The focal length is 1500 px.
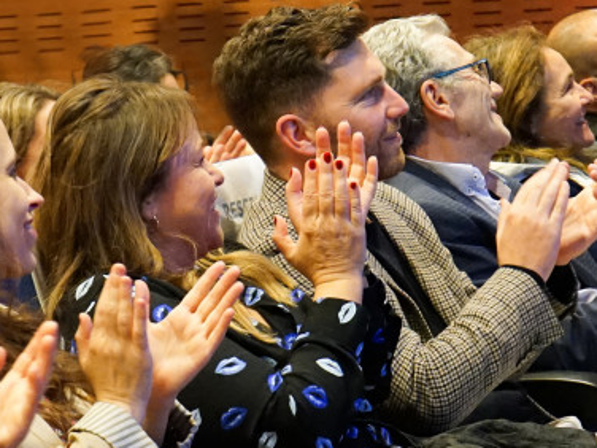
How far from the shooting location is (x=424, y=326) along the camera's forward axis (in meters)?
2.56

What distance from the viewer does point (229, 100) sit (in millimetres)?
2791

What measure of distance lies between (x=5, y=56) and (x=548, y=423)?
11.0 ft

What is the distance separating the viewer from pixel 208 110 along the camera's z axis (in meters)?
5.40

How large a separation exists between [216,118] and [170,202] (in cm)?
315

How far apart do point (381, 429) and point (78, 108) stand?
661 mm

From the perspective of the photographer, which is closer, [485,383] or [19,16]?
[485,383]

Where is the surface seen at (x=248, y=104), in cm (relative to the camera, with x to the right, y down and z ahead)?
(-9, -22, 274)

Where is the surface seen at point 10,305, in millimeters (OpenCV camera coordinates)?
(-395, 112, 2052)

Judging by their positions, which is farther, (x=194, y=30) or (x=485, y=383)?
(x=194, y=30)

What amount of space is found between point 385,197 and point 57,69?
2.97 m

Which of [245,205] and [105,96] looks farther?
[245,205]

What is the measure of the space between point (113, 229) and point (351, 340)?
387mm

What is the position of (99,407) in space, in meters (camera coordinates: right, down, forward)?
(-0.23, 0.21, 1.71)

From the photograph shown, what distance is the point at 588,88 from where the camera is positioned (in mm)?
4398

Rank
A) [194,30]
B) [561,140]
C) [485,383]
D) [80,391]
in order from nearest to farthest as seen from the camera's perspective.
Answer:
[80,391] → [485,383] → [561,140] → [194,30]

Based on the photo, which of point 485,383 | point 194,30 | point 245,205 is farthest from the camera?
point 194,30

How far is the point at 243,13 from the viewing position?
17.7 ft

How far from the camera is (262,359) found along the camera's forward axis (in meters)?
2.06

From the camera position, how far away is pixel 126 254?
85.4 inches

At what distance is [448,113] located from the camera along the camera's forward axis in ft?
10.3

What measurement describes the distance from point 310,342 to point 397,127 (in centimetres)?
85

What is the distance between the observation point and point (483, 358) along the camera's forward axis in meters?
2.35
